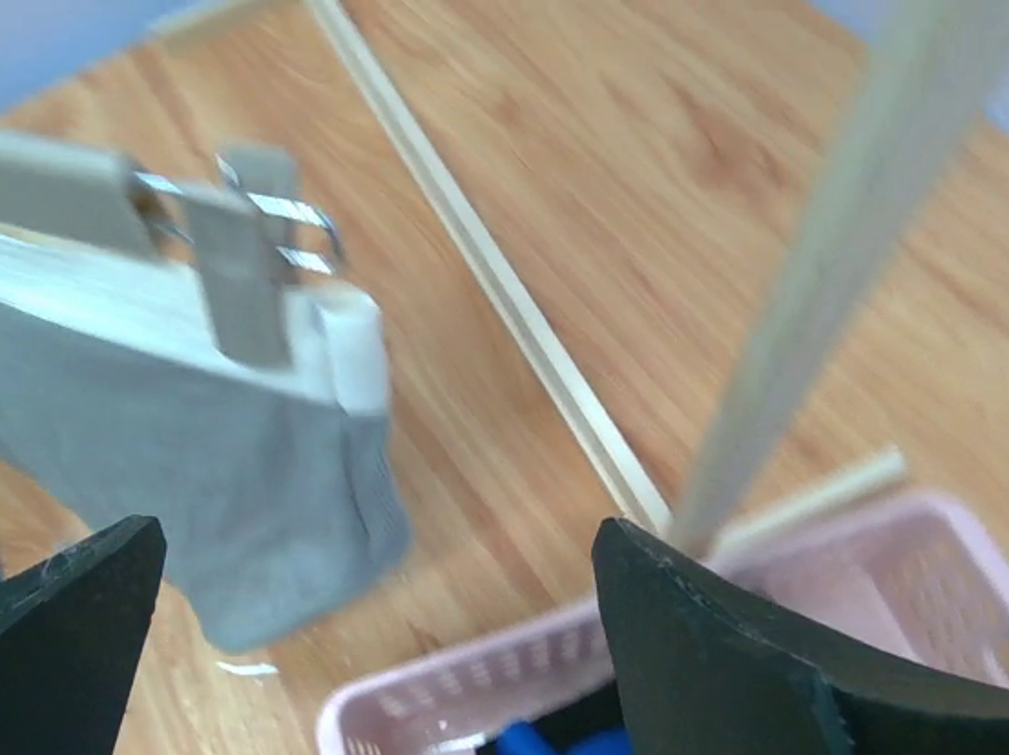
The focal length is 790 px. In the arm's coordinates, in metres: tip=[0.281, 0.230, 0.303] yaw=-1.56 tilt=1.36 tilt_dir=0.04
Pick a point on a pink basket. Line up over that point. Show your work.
Pink basket: pixel (896, 573)
Spot straight below the gripper: (470, 735)
Error right in the picture ≈ 0.211 m
Error up in the picture ≈ 0.065 m
Picture right, in the arm's axes = (cos(yaw), sin(yaw)) = (cos(-1.56), sin(-1.56)) = (0.011, -1.000)
Picture up, in the arm's axes = (-sin(yaw), cos(yaw)) = (1.000, 0.011)
Move = error right × picture right + error up × picture up = 0.211 × (0.011, -1.000) + 0.065 × (1.000, 0.011) = (0.067, -0.210) m
Target = tip + move = (0.281, 0.230) + (0.067, -0.210) = (0.348, 0.020) m
Length of the move = √(0.067² + (-0.210)²) = 0.220 m
Lined up to begin with (within 0.02 m)? 0.220 ≥ 0.02, so no
